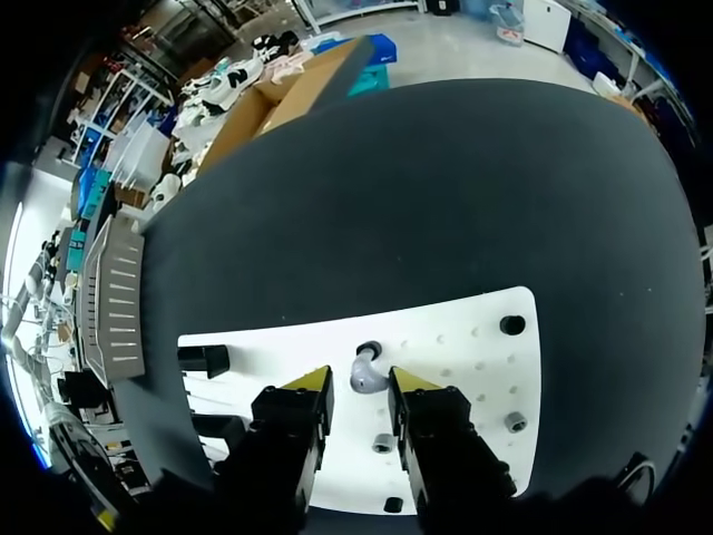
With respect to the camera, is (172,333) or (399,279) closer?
(399,279)

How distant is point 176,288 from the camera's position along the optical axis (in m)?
0.202

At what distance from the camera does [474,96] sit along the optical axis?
5.50 inches

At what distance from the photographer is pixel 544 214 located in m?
0.117

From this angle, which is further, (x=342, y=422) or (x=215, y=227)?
(x=215, y=227)

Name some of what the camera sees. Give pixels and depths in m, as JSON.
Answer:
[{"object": "loose earbud", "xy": [365, 375], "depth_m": 0.094}]

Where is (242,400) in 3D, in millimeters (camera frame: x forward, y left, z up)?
(151, 94, -95)

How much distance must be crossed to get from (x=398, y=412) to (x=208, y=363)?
0.120 metres

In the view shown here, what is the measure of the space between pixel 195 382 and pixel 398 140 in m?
0.275

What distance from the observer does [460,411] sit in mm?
71

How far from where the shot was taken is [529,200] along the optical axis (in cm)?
12.1

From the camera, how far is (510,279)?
120 mm

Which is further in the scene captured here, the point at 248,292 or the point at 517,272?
the point at 248,292

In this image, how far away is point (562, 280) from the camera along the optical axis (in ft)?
0.359

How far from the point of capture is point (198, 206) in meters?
0.207

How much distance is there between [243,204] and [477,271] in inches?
7.60

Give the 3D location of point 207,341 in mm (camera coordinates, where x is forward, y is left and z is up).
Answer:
(166, 132, -53)
